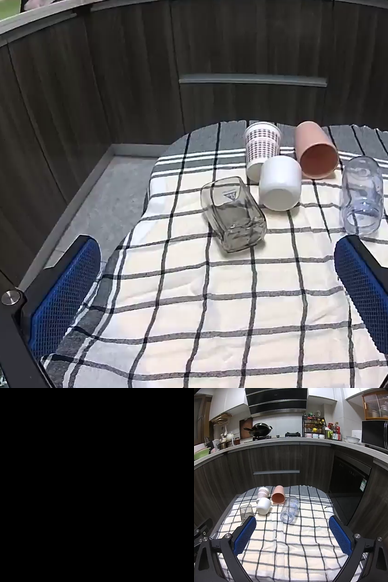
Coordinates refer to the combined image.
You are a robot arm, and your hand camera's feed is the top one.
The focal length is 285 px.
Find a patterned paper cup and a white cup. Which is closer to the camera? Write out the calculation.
Patterned paper cup: at (261, 144), depth ≈ 48.2 cm
White cup: at (281, 183), depth ≈ 39.9 cm
Depths: 39.9 < 48.2
Answer: white cup
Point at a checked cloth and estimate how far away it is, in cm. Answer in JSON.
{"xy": [244, 306], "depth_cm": 30.2}
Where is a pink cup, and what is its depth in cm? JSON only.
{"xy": [316, 148], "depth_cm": 48.2}
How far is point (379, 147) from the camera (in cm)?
54.8
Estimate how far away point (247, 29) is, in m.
0.960
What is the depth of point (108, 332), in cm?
27.1
